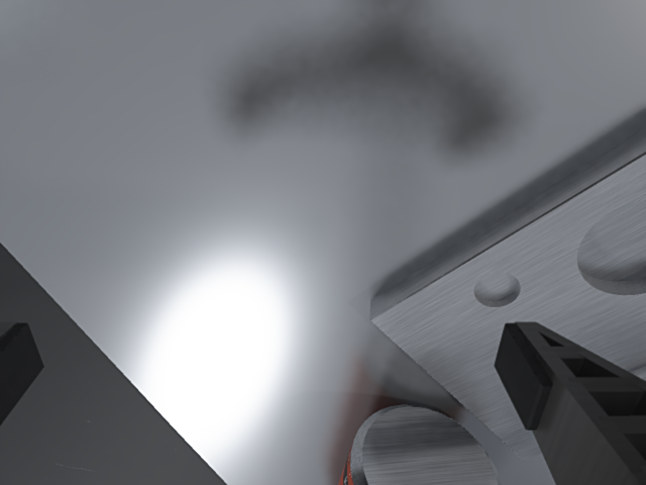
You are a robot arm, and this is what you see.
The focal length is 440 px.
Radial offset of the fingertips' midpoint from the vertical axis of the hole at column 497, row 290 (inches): 3 in
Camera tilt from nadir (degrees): 33 deg
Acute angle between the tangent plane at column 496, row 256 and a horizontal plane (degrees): 0 deg
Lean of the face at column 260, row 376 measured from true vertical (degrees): 90 deg
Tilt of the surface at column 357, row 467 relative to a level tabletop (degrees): 82 deg
